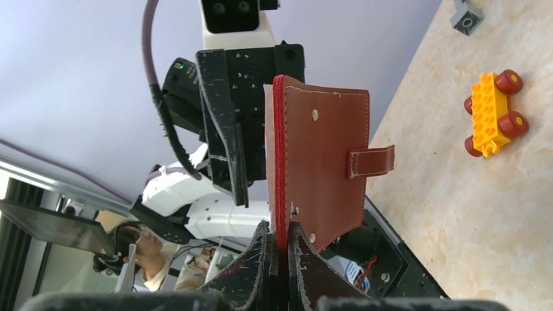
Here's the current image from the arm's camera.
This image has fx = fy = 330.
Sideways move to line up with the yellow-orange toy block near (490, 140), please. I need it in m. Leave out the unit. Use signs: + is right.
+0.220
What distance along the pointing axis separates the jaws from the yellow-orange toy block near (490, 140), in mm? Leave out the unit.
181
